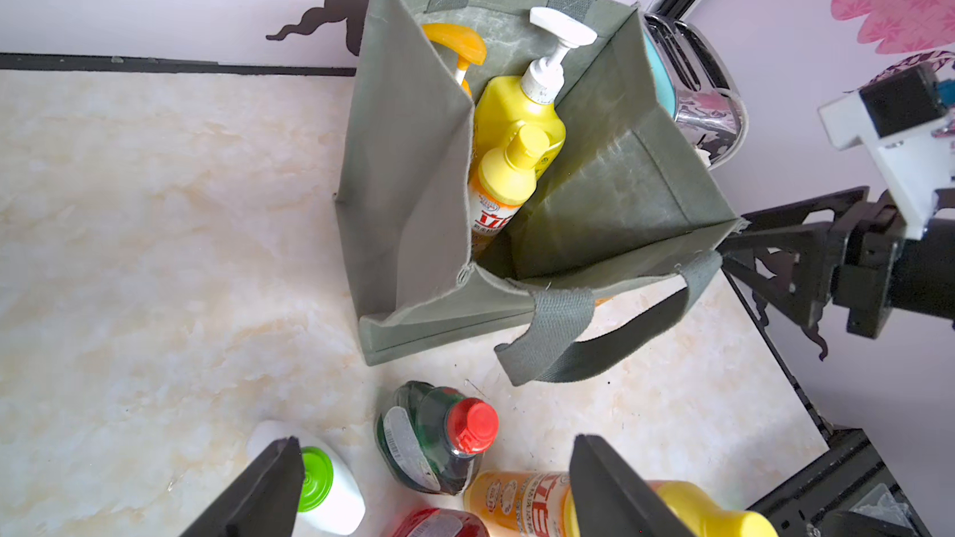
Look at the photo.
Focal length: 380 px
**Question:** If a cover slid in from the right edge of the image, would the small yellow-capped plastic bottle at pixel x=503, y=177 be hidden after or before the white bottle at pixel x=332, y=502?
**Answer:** before

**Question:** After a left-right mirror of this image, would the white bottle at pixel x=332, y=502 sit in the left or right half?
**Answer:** right

